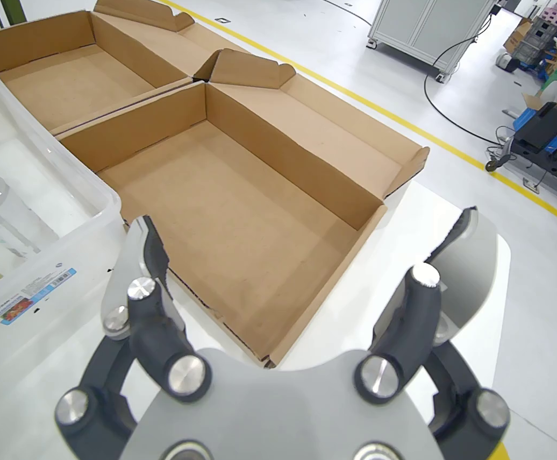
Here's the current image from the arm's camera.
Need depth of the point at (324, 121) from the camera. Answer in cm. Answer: 47.4
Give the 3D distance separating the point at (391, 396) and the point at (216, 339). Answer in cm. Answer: 24.3
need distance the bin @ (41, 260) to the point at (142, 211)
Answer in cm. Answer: 13.7
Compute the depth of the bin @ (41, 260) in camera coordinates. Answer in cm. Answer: 19.8
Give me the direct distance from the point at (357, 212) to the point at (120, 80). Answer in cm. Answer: 48.0
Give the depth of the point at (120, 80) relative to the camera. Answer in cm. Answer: 44.9
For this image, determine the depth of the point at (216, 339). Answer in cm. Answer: 27.1
